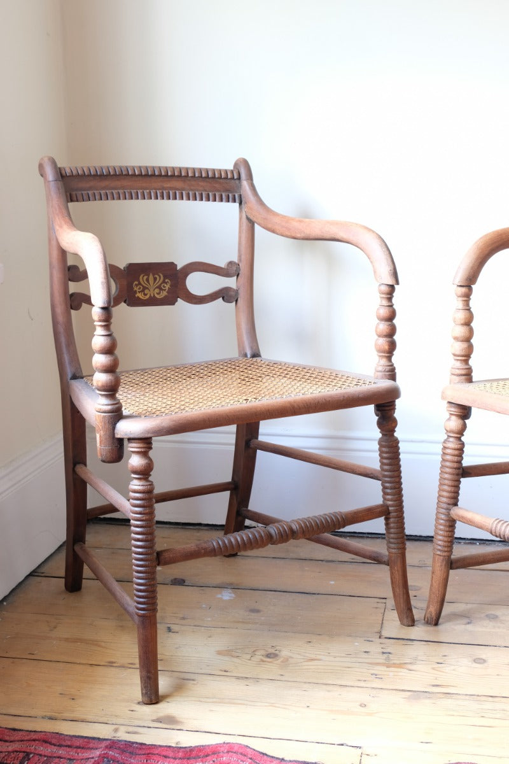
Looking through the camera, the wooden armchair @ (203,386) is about 2.2 m away.
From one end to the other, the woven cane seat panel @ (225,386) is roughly 0.5 m.
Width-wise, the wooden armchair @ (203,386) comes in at 0.6 m.
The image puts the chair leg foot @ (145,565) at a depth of 2.0 m.
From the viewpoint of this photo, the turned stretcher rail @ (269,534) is 2.1 m away.
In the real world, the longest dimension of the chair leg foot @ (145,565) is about 0.4 m.
